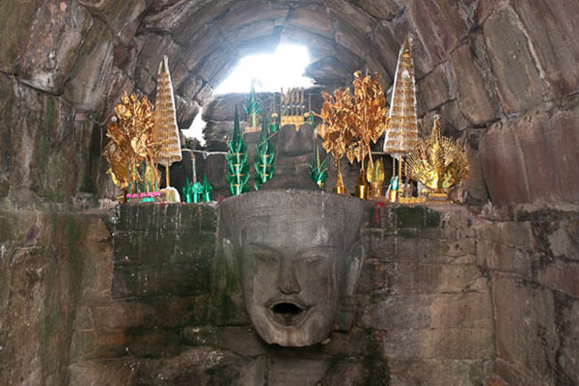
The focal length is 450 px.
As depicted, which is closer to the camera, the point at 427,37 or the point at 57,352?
the point at 57,352

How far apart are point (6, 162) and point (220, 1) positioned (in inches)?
109

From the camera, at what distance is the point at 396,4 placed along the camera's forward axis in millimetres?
4051

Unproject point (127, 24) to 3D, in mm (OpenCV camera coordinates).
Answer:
(-1274, -1327, 3564)

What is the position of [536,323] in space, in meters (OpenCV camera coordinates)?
(1.54, 0.82, 2.83)

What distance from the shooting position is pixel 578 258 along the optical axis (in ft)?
8.09

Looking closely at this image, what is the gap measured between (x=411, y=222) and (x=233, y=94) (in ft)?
15.0

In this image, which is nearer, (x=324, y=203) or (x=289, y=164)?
(x=324, y=203)

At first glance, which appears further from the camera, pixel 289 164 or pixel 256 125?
pixel 256 125

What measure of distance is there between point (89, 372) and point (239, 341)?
3.48 ft

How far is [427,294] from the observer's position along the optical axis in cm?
321

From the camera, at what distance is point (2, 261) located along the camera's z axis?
2533 millimetres

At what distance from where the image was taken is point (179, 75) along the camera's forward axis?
5.16m

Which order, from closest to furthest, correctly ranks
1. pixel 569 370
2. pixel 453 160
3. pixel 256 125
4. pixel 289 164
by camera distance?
pixel 569 370 → pixel 453 160 → pixel 289 164 → pixel 256 125

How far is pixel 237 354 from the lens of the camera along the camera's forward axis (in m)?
3.17

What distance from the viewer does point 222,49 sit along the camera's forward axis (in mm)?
5637

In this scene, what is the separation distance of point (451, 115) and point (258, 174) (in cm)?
175

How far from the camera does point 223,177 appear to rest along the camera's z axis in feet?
19.9

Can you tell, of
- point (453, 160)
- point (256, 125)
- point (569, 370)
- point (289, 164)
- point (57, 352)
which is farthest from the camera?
point (256, 125)

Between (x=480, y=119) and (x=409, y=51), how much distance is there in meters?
0.98

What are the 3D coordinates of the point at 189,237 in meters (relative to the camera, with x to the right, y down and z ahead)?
(-0.71, 0.32, 3.23)

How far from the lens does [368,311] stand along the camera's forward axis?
3.20 meters

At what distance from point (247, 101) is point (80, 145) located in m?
3.49
